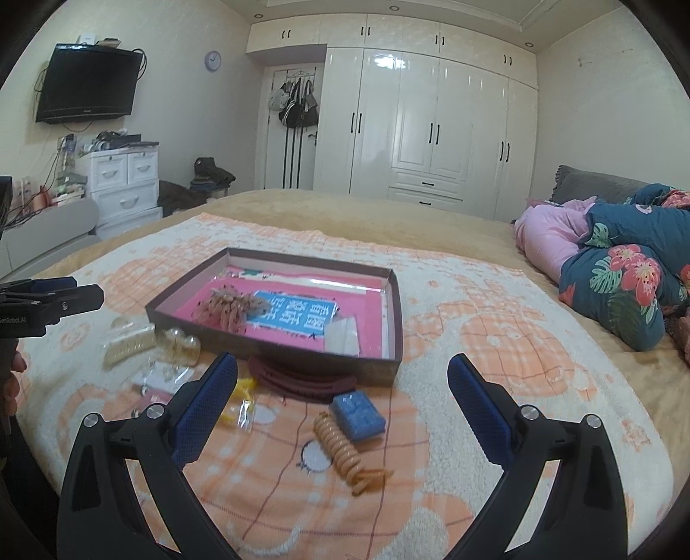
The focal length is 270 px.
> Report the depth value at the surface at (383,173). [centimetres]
approximately 252.6 cm
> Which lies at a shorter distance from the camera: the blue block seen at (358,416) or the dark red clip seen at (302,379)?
the blue block
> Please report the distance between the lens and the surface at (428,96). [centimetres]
approximately 209.2 cm
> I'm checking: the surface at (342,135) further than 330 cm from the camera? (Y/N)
N
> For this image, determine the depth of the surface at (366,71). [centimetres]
approximately 208.4 cm
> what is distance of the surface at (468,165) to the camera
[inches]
approximately 90.8 in
